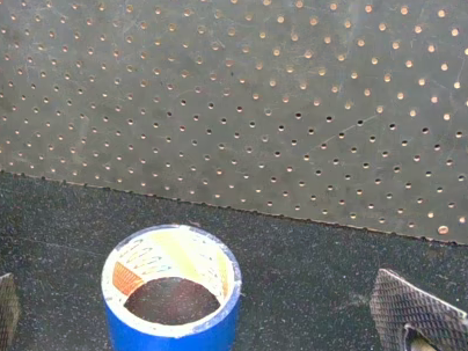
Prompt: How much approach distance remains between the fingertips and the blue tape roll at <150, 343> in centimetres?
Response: 6.2

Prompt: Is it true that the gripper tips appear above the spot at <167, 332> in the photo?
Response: yes

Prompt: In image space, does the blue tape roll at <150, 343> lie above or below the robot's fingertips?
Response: below

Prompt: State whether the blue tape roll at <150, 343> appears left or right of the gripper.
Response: left

